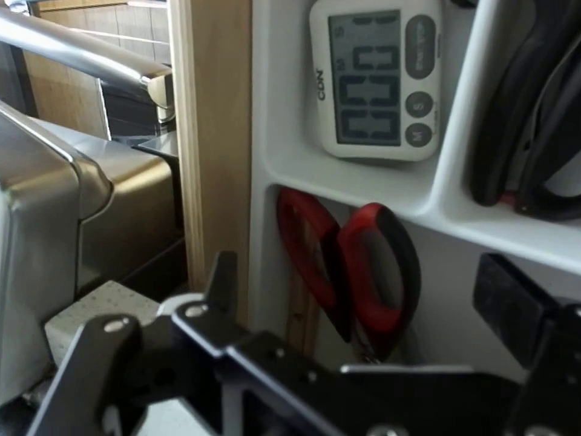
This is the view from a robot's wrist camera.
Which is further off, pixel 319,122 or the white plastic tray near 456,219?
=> Pixel 319,122 is the farther one.
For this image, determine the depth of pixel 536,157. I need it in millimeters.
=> I'd estimate 187 millimeters.
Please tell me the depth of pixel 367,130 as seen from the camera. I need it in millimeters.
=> 234 millimeters.
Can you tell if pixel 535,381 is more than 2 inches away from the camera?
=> Yep.
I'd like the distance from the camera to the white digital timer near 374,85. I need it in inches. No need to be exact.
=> It's about 9 inches away.
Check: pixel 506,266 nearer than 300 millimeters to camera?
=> Yep.
